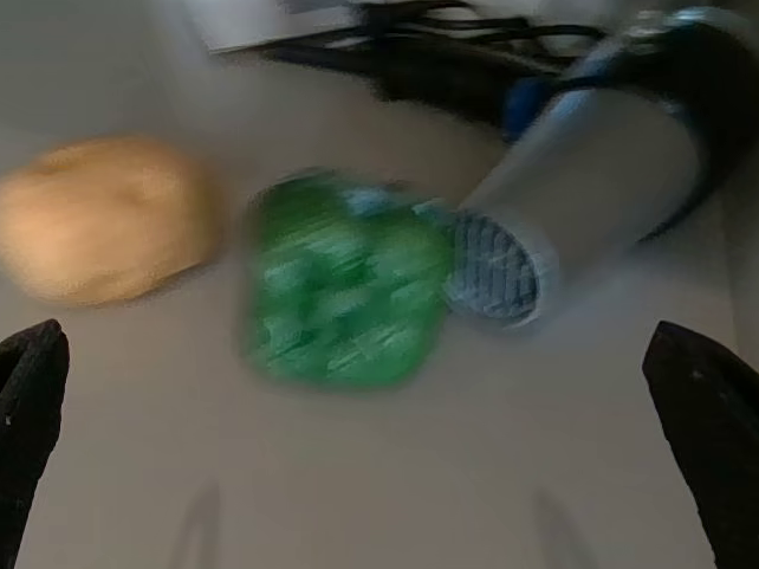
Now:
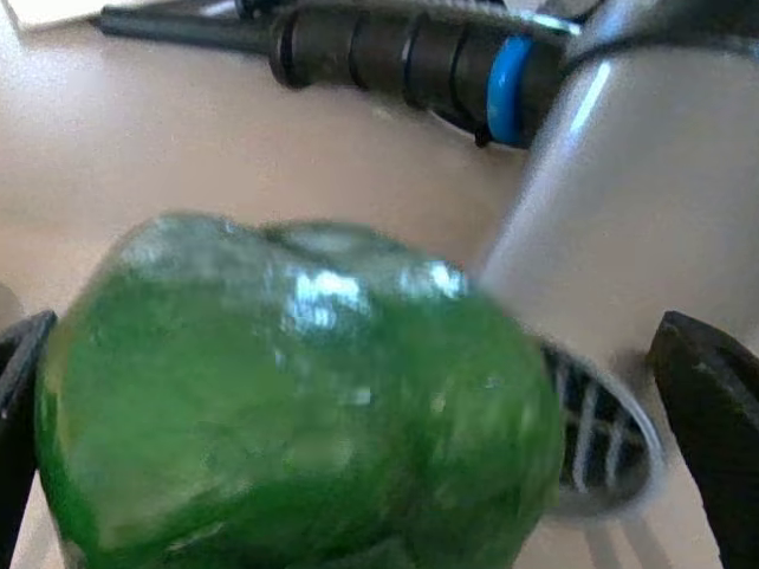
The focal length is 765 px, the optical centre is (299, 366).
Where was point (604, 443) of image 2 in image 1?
[530, 288]
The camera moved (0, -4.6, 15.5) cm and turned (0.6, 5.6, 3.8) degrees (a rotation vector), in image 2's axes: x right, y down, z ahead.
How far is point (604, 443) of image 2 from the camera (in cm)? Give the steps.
In image 1: (530, 288)
Lens distortion: small
With the camera's turn undone = (530, 288) rotated by (-0.6, -5.6, -3.8) degrees = (445, 286)
Disparity in x = 445 - 604 = -159 px
Pixels from centre = 445 - 299 = 146 px
Depth = (focal length · move right - pixels from centre · move ahead) / disparity = (765 · 0 - 146 · 15.5) / (-159) = (0 - 2263) / (-159) = -2263 / (-159) = 14.2 cm
